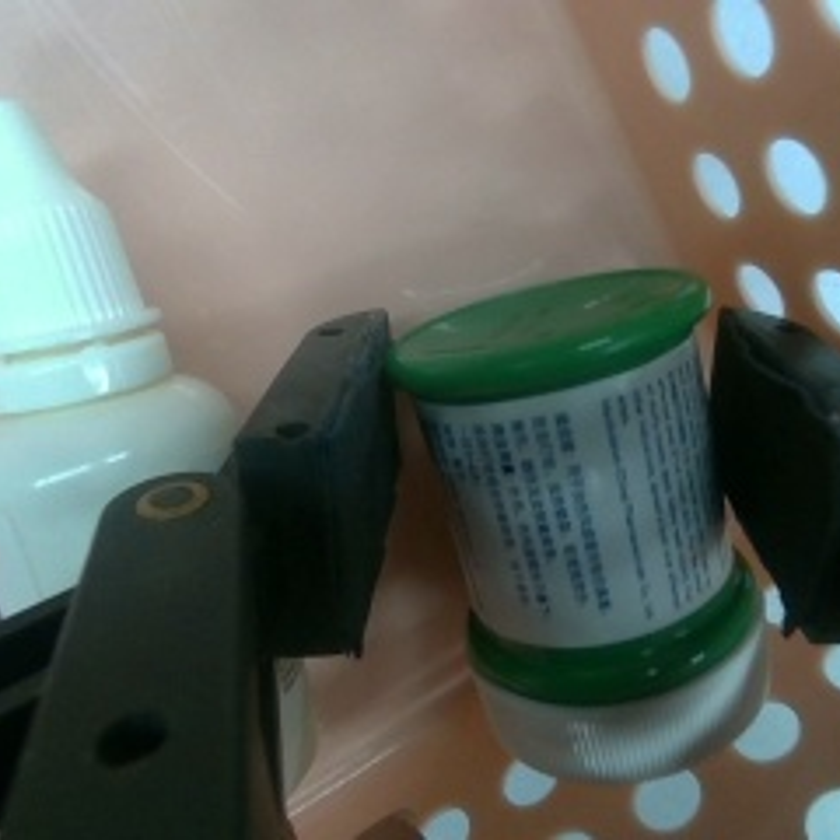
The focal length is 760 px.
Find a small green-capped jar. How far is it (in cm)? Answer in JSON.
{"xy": [579, 526], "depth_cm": 8.0}
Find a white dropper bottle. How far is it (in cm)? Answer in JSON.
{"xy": [54, 383], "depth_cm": 7.6}
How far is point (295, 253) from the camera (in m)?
0.102
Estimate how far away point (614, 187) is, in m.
0.109
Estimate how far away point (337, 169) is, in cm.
10.0
